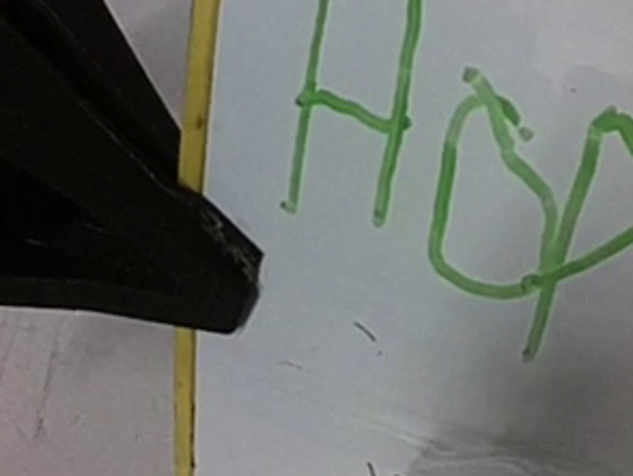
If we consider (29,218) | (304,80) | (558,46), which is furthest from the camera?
(29,218)

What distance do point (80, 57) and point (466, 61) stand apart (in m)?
0.084

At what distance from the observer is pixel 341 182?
0.469 ft

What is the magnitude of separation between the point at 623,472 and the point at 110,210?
117mm

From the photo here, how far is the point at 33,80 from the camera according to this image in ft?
0.451

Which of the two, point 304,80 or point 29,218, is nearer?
point 304,80

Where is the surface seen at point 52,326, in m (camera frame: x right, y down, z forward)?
(-0.113, 0.038, 0.303)

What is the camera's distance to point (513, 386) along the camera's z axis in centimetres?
14.2

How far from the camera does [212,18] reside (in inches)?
5.58

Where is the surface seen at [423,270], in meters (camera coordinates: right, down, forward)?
(0.020, 0.006, 0.142)

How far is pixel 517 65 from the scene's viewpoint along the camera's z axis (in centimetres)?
11.8

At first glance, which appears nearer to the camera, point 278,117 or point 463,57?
point 463,57

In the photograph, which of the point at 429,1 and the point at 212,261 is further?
the point at 212,261

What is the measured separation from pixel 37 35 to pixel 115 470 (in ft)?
0.564

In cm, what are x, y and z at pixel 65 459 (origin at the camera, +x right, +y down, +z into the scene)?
(-9.7, 8.5, 26.7)

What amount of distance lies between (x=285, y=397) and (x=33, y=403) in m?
0.157

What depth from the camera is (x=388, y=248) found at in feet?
0.471

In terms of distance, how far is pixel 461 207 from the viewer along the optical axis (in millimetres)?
133

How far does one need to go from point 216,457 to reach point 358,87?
0.360 feet

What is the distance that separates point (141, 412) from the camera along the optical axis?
0.277m

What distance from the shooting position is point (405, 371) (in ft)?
0.503

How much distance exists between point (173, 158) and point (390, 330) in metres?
0.059

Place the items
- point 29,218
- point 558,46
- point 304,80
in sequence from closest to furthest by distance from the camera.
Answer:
point 558,46 < point 304,80 < point 29,218
